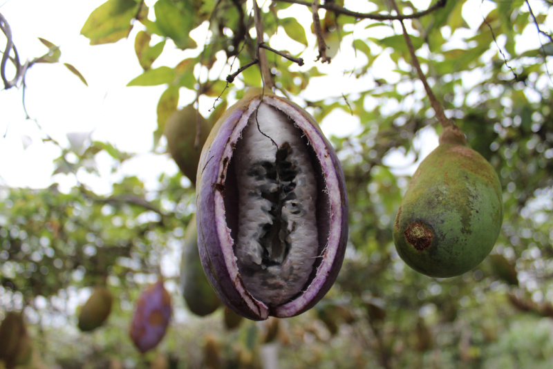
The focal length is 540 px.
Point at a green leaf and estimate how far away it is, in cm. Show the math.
Pixel: (165, 110)
Edges: (154, 146), (173, 86)
Apparent size = sqrt((173 - 154)^2 + (146 - 86)^2) = 63 px
True size: about 4.7 cm
Distance from the camera = focal length * true size / apparent size = 540 * 4.7 / 63 = 40.3 cm
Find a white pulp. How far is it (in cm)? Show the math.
Pixel: (289, 212)
Edges: (270, 106), (278, 303)
Apparent size = sqrt((278 - 270)^2 + (303 - 106)^2) = 197 px
True size: about 9.0 cm
Distance from the camera = focal length * true size / apparent size = 540 * 9.0 / 197 = 24.7 cm
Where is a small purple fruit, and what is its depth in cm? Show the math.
Pixel: (271, 209)
Edges: (263, 90), (277, 316)
Apparent size = sqrt((277 - 263)^2 + (316 - 90)^2) = 226 px
True size: about 10.1 cm
Distance from the camera = focal length * true size / apparent size = 540 * 10.1 / 226 = 24.1 cm
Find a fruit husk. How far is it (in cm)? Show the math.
Pixel: (217, 210)
Edges: (254, 90), (275, 316)
Apparent size = sqrt((275 - 254)^2 + (316 - 90)^2) = 227 px
True size: about 9.2 cm
Distance from the camera = focal length * true size / apparent size = 540 * 9.2 / 227 = 21.9 cm
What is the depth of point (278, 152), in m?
0.247
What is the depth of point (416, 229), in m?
0.237
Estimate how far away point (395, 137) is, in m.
0.549
